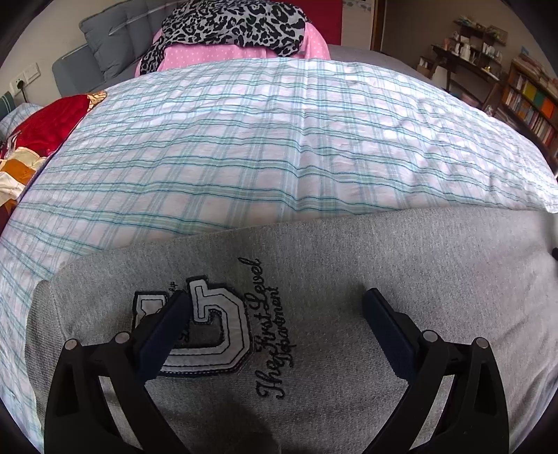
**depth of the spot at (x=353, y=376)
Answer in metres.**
Roughly 0.082 m.

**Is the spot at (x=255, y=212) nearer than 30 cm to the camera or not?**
Yes.

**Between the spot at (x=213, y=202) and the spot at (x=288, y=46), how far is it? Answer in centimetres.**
Roughly 67.6 cm.

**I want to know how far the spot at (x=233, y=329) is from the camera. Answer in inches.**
Roughly 3.7 in.

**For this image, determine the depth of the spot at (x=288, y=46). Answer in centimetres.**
Roughly 50.2 cm.

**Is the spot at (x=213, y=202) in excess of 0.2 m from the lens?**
No.

